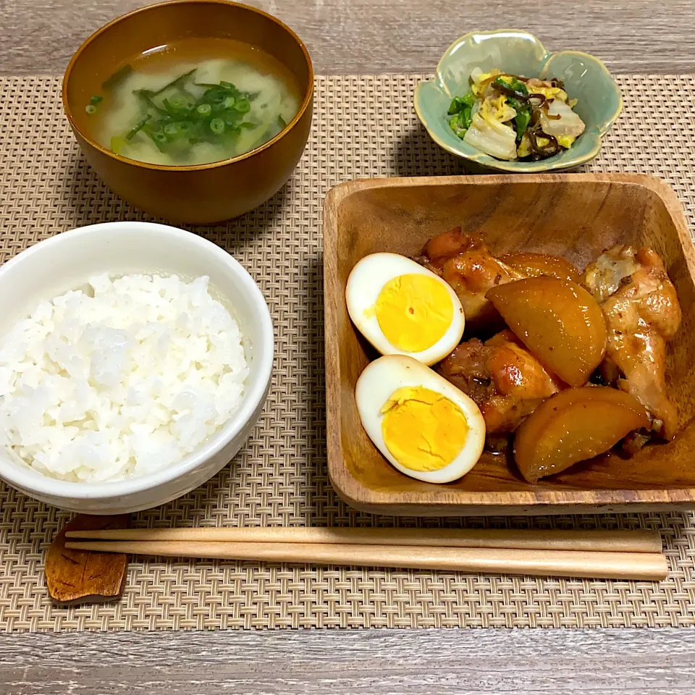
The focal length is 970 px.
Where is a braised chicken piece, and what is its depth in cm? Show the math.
Position in the image: (638, 327)
Opposite edges: (622, 246), (661, 436)
Span in pixels = sqrt((661 - 622)**2 + (436 - 246)**2) = 194 px
True span ~ 7.7 cm
Distance from the camera = focal length * true span / span in pixels = 970 * 7.7 / 194 = 38.5 cm
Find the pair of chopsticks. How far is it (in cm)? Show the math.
Position in the image: (404, 549)
Opposite edges: (69, 541), (664, 558)
Span in pixels = sqrt((664 - 69)**2 + (558 - 541)**2) = 595 px
True span ~ 22.4 cm
Distance from the camera = focal length * true span / span in pixels = 970 * 22.4 / 595 = 36.5 cm
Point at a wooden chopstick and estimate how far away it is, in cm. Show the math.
Position in the image: (404, 558)
Opposite edges: (65, 545), (664, 567)
Span in pixels = sqrt((664 - 65)**2 + (567 - 545)**2) = 599 px
True span ~ 22.4 cm
Distance from the camera = focal length * true span / span in pixels = 970 * 22.4 / 599 = 36.3 cm
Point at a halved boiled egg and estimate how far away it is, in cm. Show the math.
Position in the image: (420, 420)
Opposite edges: (365, 369), (470, 468)
Span in pixels = sqrt((470 - 365)**2 + (468 - 369)**2) = 144 px
True span ~ 5.5 cm
Distance from the camera = focal length * true span / span in pixels = 970 * 5.5 / 144 = 37.0 cm
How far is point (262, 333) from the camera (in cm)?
35.4
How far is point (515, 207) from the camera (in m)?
0.41
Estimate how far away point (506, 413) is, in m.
0.37
